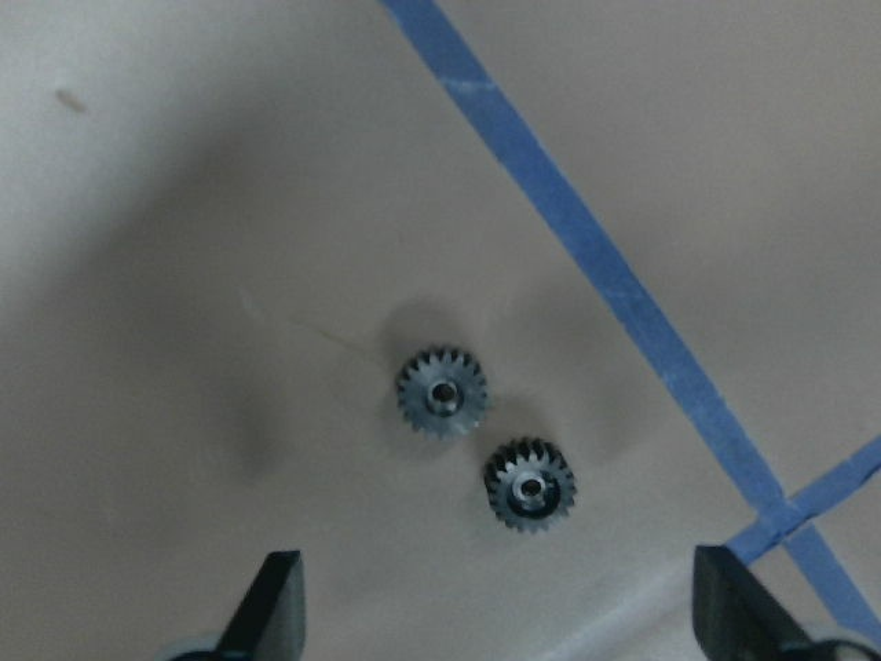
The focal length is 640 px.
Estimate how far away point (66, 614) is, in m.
0.166
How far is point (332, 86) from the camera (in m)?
0.145
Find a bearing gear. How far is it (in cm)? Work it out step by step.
Position in the image: (527, 475)
Opposite edges: (519, 439), (541, 528)
Apparent size = √((541 - 519)² + (528 - 439)²) = 92 px
True size ≈ 2.2 cm
Depth = focal length × true size / apparent size = 640 × 2.2 / 92 = 15.3 cm
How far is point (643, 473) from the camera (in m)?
0.165
